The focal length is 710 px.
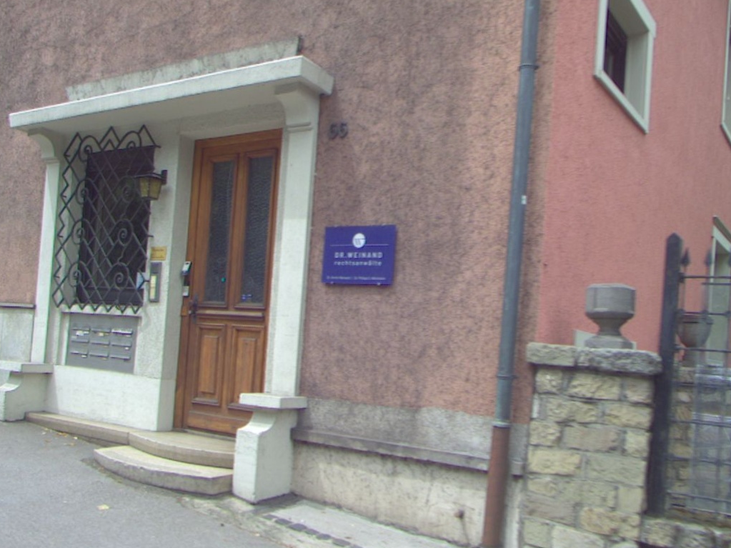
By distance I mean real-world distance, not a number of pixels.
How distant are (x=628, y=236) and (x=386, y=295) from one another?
223cm

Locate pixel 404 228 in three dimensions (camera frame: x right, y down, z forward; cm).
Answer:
(27, -30, 496)

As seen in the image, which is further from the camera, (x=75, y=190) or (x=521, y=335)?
(x=75, y=190)

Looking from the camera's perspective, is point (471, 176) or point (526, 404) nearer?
point (526, 404)

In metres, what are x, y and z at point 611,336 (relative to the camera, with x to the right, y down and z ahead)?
(1.51, 0.37, 4.29)

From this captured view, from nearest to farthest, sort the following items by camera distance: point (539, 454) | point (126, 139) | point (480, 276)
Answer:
point (539, 454)
point (480, 276)
point (126, 139)

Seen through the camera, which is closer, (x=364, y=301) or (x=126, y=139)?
(x=364, y=301)

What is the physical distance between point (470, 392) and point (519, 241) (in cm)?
98

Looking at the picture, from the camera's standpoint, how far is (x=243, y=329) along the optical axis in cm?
585

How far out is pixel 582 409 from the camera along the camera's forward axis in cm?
410

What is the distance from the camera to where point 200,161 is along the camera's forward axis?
636 cm

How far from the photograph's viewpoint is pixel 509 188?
4.56 metres

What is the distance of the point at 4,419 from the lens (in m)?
6.54

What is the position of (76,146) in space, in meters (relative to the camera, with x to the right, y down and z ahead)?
(-2.82, -1.19, 7.04)

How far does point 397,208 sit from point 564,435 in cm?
187

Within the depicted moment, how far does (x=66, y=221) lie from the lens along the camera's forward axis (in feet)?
23.0

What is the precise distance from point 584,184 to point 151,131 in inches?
150

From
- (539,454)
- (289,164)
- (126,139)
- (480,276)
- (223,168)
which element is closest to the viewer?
(539,454)

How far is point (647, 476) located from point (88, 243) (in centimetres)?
557

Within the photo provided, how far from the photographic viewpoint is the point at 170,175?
6.29m

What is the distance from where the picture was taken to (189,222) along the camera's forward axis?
6293 mm

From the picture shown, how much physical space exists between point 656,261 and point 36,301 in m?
6.08

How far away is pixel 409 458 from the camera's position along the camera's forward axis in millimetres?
4612
